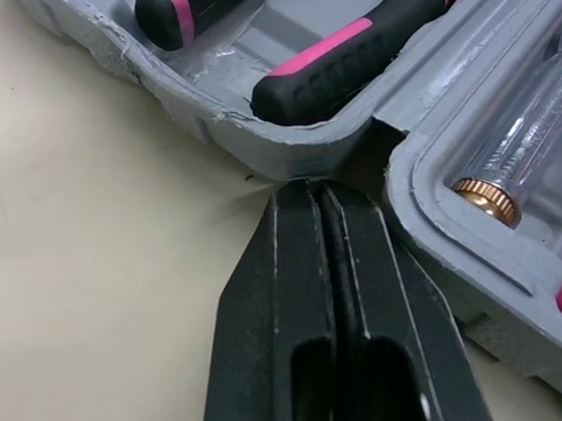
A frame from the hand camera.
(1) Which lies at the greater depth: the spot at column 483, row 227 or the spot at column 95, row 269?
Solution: spot at column 95, row 269
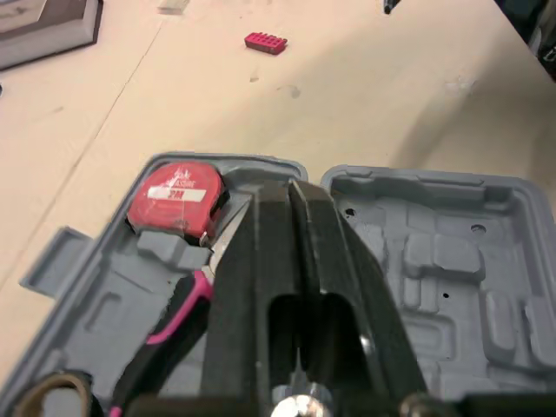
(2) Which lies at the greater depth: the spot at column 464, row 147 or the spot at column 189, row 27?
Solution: spot at column 189, row 27
